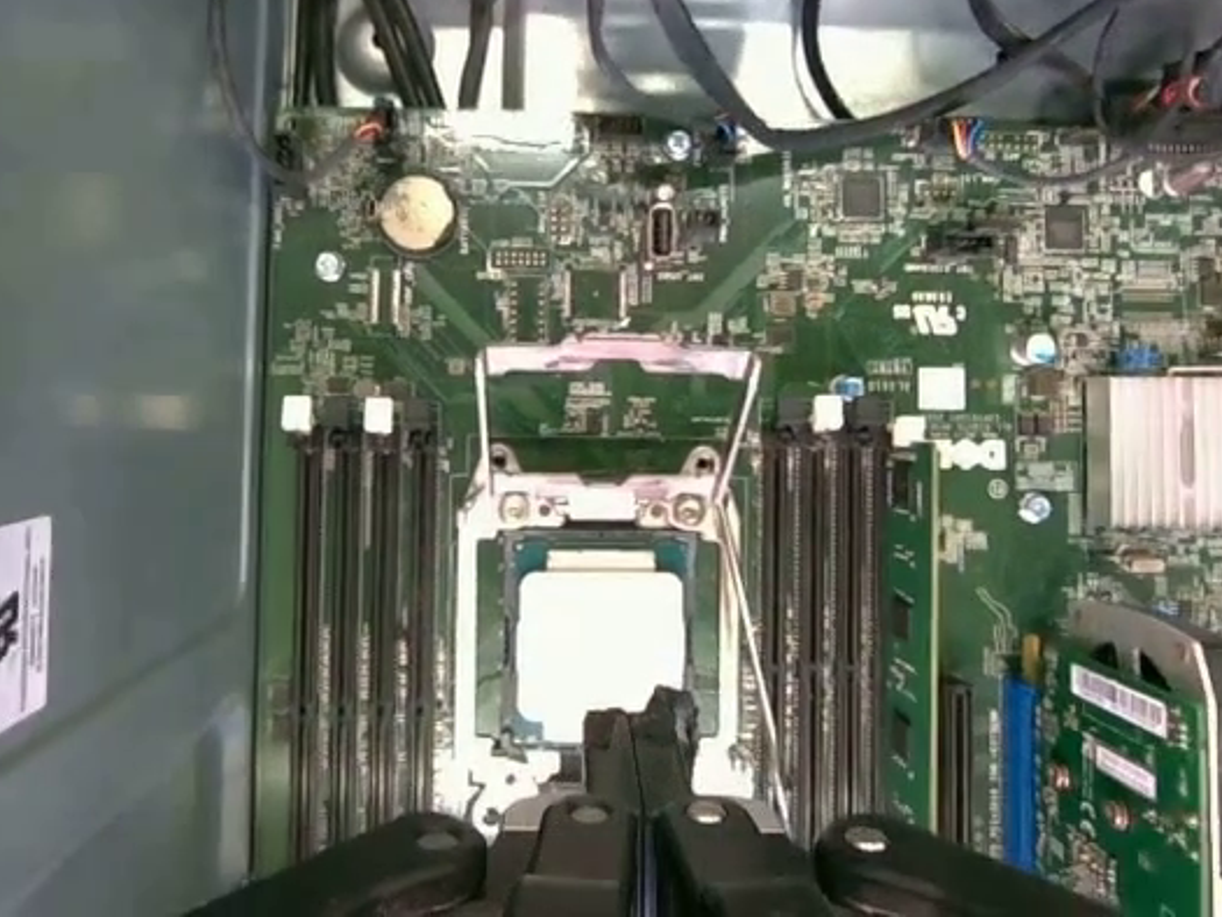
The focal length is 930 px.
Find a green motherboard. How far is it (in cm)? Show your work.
Position in the image: (608, 375)
Edge pixels: (779, 807), (812, 161)
Size in the image = √((812 − 779)² + (807 − 161)²) = 647 px
Real size ≈ 17.7 cm
Depth = focal length × real size ÷ size in the image = 930 × 17.7 ÷ 647 = 25.4 cm
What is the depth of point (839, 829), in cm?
10.7
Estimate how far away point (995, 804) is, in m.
0.25
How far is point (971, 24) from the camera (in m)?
0.28
